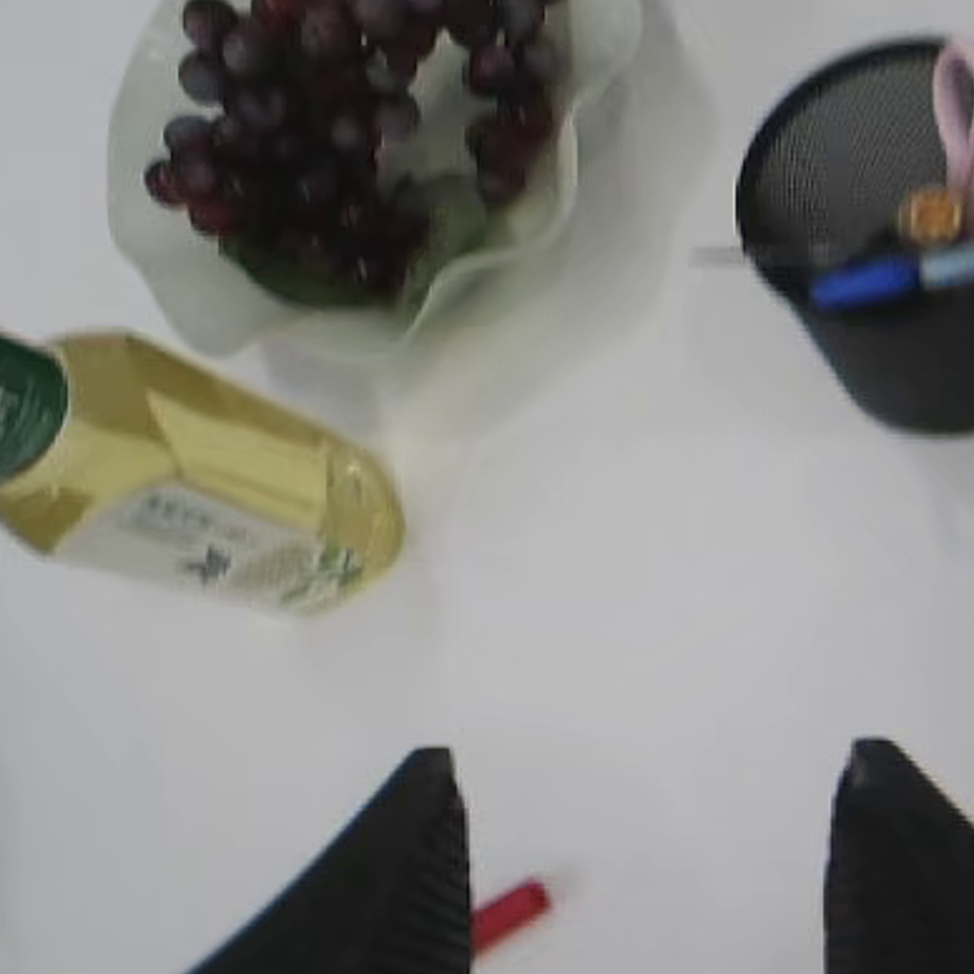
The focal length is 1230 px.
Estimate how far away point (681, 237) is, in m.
0.442
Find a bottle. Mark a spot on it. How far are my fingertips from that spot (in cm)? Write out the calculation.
Where the fingertips would meet: at (641, 778), depth: about 12.1 cm
Bottle: at (109, 453), depth: about 33.3 cm
Ahead = object depth - fingertip depth = 33.3 - 12.1 = 21.2 cm
Right of the fingertips: about -14.5 cm
Down from the fingertips: about -4.3 cm
Total distance = sqrt(ahead^2 + right^2 + down^2) = sqrt(21.2^2 + (-14.5)^2 + (-4.3)^2) = 26.0 cm
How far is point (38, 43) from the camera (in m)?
0.597
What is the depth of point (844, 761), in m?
0.373
